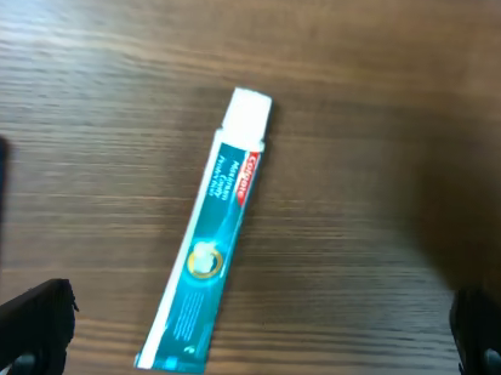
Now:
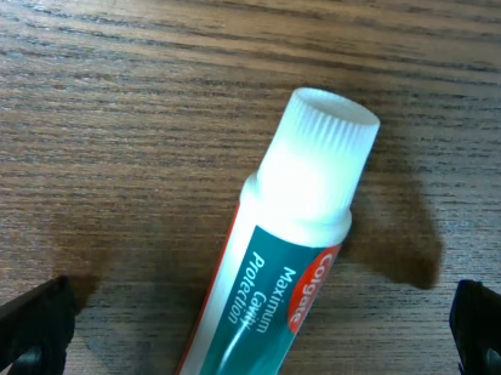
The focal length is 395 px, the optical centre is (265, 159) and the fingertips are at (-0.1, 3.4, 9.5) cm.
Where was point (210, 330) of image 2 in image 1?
[199, 204]
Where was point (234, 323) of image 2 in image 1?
[211, 195]
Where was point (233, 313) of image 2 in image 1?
[211, 190]
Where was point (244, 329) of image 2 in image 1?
[216, 198]
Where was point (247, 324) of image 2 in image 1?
[217, 195]
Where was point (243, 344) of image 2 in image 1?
[215, 208]
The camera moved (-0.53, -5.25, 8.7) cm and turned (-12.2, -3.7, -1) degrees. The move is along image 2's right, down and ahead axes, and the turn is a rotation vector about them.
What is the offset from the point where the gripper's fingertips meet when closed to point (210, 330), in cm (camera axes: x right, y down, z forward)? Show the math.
In image 1: (199, 204)
Lens distortion: small
Corrected for the turn = (199, 204) rotated by (12.2, 3.7, 1) degrees = (225, 119)
Shift in y = 119 - 330 = -211 px
Pixels from centre = 119 - 159 = -40 px
Depth = (focal length * move down - pixels from centre * move ahead) / shift = (395 * (-5.25) - (-40) * 8.7) / (-211) = (-2073.75 - (-348)) / (-211) = -1725.75 / (-211) = 8.2 cm
Right of the camera = (x - centre x) * depth / focal length = (210 - 265) * 8.2 / 395 = -1.1 cm
Down from the camera = (y - centre y) * depth / focal length = (330 - 159) * 8.2 / 395 = 3.5 cm
From the fingertips = (right, down, depth) - fingertips = (-1.1, 3.5, 8.2) - (-0.1, 3.4, 9.5) = (-1.0, 0.1, -1.3) cm
Between the fingers? yes
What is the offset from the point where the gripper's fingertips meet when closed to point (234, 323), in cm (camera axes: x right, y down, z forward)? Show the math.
In image 1: (211, 195)
Lens distortion: small
Corrected for the turn = (211, 195) rotated by (12.2, 3.7, 1) degrees = (237, 110)
Shift in y = 110 - 323 = -213 px
Pixels from centre = 110 - 159 = -49 px
Depth = (focal length * move down - pixels from centre * move ahead) / shift = (395 * (-5.25) - (-49) * 8.7) / (-213) = (-2073.75 - (-426.3)) / (-213) = -1647.45 / (-213) = 7.7 cm
Right of the camera = (x - centre x) * depth / focal length = (234 - 265) * 7.7 / 395 = -0.6 cm
Down from the camera = (y - centre y) * depth / focal length = (323 - 159) * 7.7 / 395 = 3.2 cm
From the fingertips = (right, down, depth) - fingertips = (-0.6, 3.2, 7.7) - (-0.1, 3.4, 9.5) = (-0.5, -0.2, -1.8) cm
Between the fingers? yes
